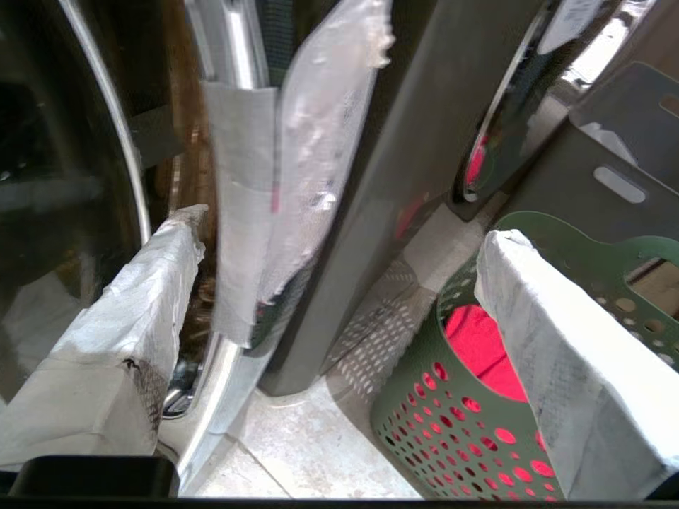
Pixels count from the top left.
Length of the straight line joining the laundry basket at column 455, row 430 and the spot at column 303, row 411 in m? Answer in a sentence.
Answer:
I'd say 0.26 m.
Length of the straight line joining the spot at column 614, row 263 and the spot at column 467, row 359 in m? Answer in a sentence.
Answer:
I'd say 0.20 m.
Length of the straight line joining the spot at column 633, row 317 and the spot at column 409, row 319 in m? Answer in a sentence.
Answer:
I'd say 0.34 m.
